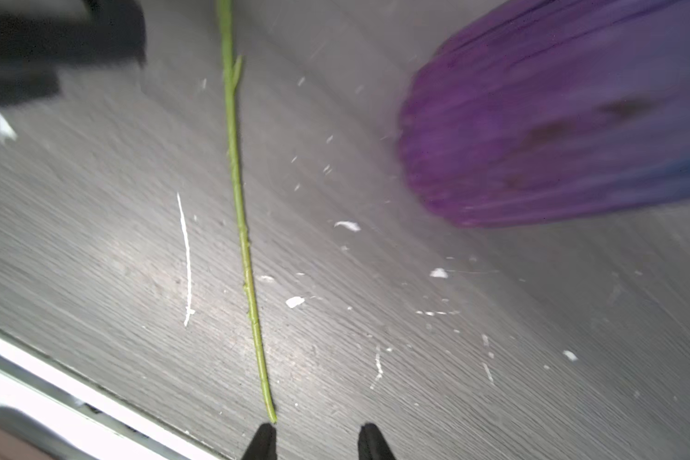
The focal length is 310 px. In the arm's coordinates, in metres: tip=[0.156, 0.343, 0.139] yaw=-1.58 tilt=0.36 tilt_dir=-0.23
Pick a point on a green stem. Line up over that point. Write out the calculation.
Green stem: pixel (255, 322)
Going straight down, the gripper lands at: (305, 316)
Gap right in the picture ≈ -0.034 m
Gap up in the picture ≈ -0.002 m
Picture right, in the arm's axes = (cos(yaw), sin(yaw)) = (cos(-1.58), sin(-1.58)) = (-0.009, -1.000)
Picture up, in the arm's axes = (-sin(yaw), cos(yaw)) = (1.000, -0.009)
Move = gap right × picture right + gap up × picture up = -0.034 × (-0.009, -1.000) + (-0.002) × (1.000, -0.009) = (-0.002, 0.034) m
Target = tip + move = (0.156, 0.343) + (-0.002, 0.034) = (0.154, 0.377) m
Length of the move = √((-0.002)² + 0.034²) = 0.034 m
Lined up to begin with (within 0.02 m)? 0.034 ≥ 0.02, so no
